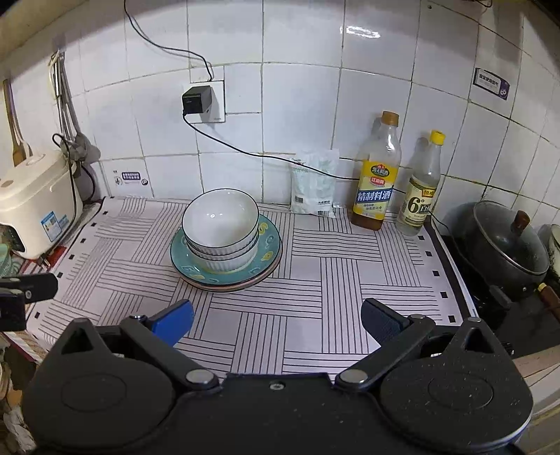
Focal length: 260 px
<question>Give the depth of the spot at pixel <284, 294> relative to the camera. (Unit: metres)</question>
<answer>0.431 metres</answer>
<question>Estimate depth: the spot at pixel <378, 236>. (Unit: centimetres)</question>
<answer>54.3 centimetres</answer>
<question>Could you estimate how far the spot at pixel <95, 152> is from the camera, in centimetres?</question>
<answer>55.3 centimetres</answer>
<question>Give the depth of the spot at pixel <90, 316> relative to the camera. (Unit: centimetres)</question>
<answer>37.0 centimetres</answer>
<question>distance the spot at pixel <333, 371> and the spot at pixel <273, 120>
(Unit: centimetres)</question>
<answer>47.0 centimetres</answer>
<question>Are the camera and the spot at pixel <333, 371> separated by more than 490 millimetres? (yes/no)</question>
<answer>no</answer>
